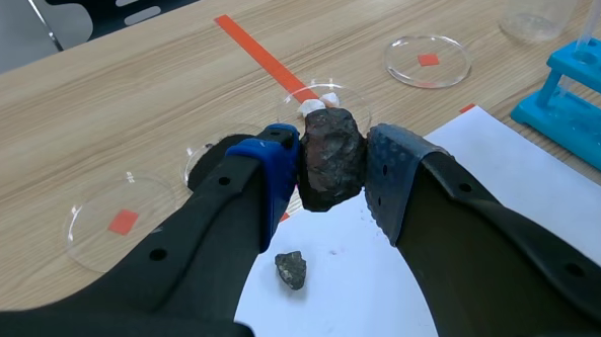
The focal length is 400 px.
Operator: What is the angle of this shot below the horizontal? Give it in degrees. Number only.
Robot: 51
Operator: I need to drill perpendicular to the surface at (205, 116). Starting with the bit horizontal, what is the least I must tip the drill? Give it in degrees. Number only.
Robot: 90
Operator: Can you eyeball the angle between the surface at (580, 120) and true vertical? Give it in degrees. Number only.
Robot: 87
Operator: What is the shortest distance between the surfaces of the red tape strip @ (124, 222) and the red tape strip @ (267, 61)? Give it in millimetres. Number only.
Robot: 194
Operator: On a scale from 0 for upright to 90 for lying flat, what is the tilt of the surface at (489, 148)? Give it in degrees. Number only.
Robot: 89
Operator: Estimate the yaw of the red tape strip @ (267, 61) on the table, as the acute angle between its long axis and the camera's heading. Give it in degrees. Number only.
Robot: 32
